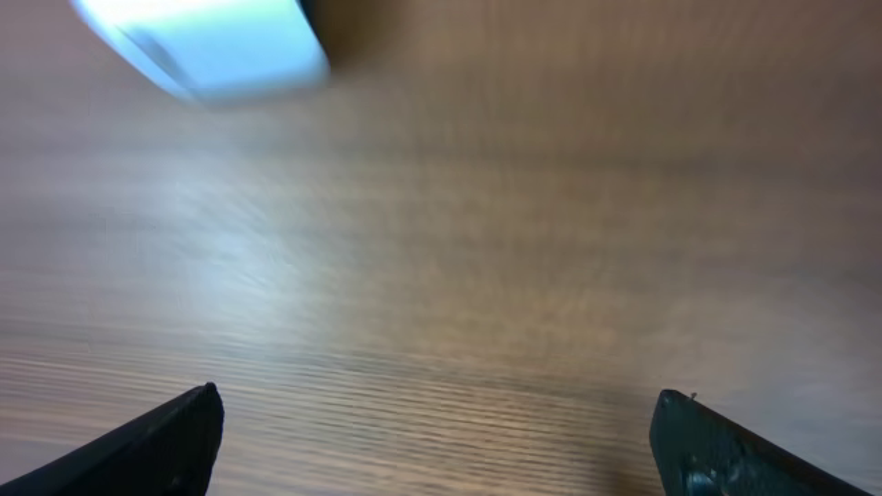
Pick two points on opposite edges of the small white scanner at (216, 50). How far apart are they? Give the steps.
True span ≈ 9.1 cm
Endpoints: (116, 50), (321, 50)
Apparent span = 321 − 116 = 205 px
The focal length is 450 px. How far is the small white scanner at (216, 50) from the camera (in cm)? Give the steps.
Distance = focal length × true span ÷ apparent span = 450 × 9.1 ÷ 205 = 20.0 cm
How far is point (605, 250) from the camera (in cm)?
20.2
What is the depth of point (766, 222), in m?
0.193
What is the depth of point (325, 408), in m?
0.212
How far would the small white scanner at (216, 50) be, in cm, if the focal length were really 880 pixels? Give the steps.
Distance = focal length × true span ÷ apparent span = 880 × 9.1 ÷ 205 = 39.1 cm
